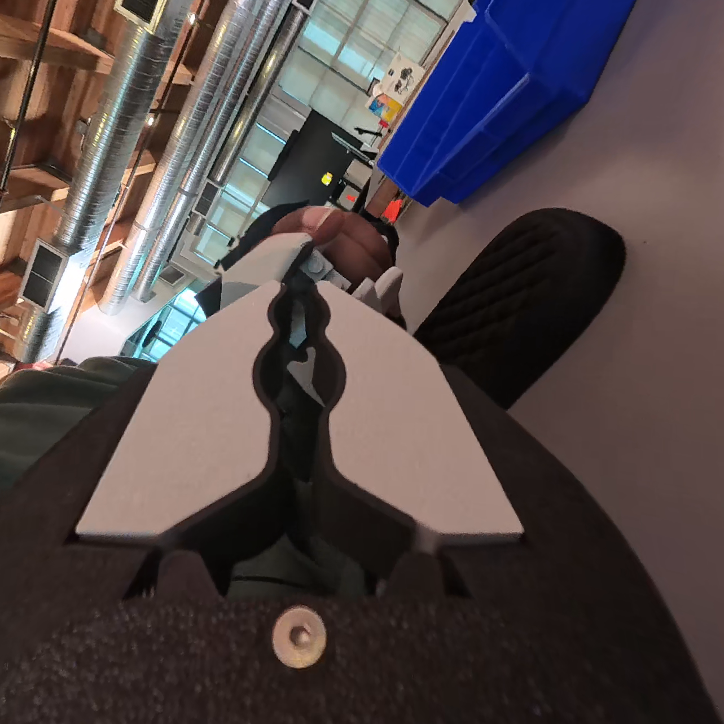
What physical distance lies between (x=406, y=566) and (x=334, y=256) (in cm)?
17.5

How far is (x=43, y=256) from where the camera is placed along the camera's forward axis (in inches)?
143.77

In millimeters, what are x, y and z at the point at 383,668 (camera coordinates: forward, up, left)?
(51, -31, -2)

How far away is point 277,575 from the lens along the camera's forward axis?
0.204m

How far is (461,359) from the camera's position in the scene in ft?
0.827

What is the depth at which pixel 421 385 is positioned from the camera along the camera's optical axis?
9.3 centimetres

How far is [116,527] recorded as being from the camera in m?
0.063

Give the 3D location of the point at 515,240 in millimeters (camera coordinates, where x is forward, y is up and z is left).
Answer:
(276, 73, -88)

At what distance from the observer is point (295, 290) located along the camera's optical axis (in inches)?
5.79

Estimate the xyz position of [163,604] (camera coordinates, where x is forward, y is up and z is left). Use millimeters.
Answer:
(52, -28, 23)

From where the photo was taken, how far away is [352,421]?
0.083m

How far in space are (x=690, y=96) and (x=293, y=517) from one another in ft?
0.953

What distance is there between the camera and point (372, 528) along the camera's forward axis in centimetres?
7.2

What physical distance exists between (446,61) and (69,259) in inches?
165.54

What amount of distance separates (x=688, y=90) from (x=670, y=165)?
2.26 inches

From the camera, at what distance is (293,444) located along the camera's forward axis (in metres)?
0.259

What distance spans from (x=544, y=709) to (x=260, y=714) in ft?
0.091
